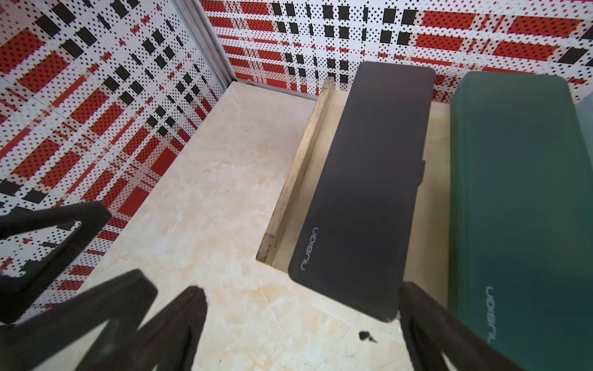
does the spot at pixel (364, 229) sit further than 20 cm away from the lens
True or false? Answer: false
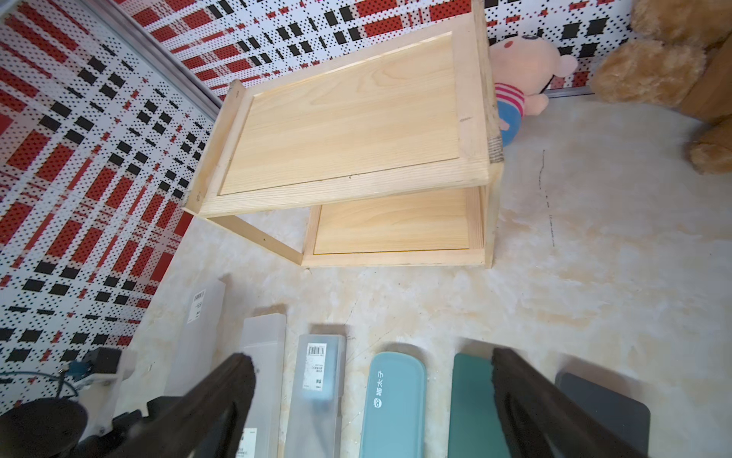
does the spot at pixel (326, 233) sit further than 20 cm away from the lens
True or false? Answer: true
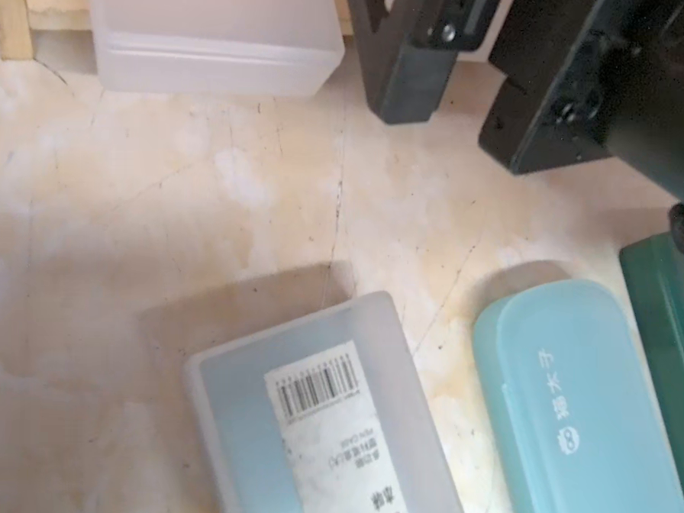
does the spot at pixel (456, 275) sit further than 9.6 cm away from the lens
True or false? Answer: true
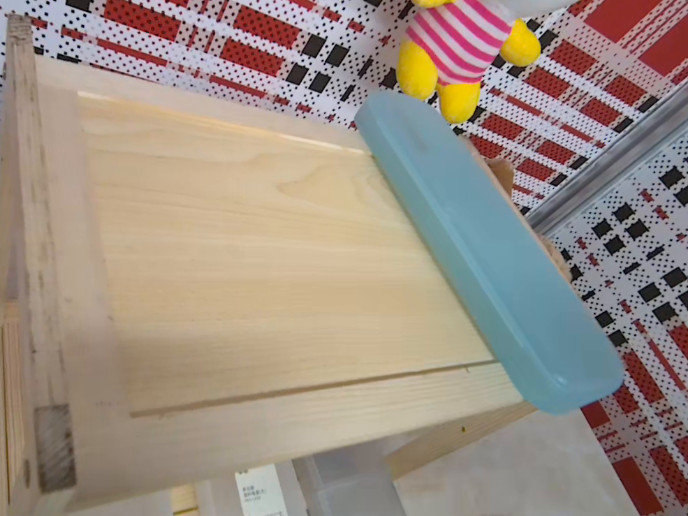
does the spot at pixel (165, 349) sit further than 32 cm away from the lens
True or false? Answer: false
